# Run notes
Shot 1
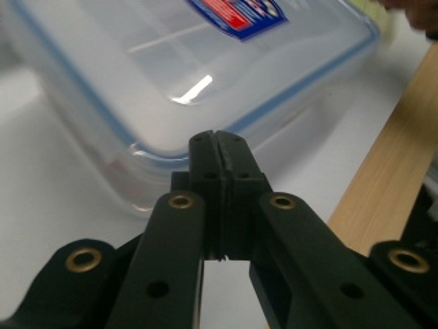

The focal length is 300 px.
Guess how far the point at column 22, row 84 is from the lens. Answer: Looks like 17 cm.
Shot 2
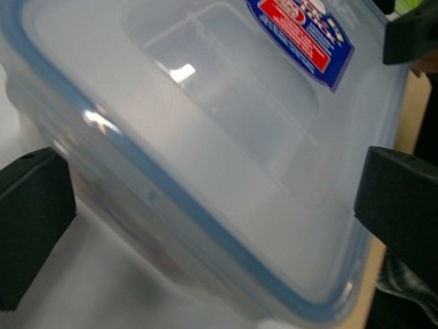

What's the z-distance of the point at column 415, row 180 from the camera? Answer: Around 8 cm.
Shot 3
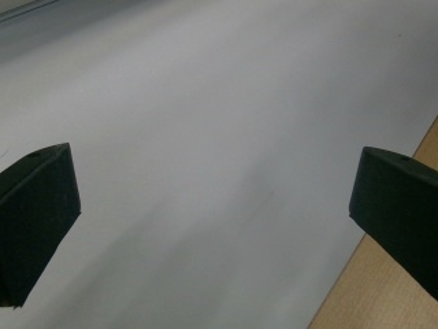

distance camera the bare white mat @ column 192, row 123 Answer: 17 cm, roughly.
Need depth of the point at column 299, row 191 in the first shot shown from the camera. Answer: I'd say 20 cm.
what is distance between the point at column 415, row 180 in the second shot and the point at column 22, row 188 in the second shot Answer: ~9 cm
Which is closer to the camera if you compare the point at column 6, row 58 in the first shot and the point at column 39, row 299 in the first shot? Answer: Closer: the point at column 39, row 299 in the first shot
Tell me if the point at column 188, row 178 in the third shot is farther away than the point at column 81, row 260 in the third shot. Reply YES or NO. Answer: YES
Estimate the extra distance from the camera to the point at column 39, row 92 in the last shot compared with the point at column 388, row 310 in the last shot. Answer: Estimated 3 cm.
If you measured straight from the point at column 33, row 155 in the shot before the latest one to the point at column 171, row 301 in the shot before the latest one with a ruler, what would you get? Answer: Straight line: 8 cm.
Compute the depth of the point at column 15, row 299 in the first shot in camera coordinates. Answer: The depth is 12 cm.
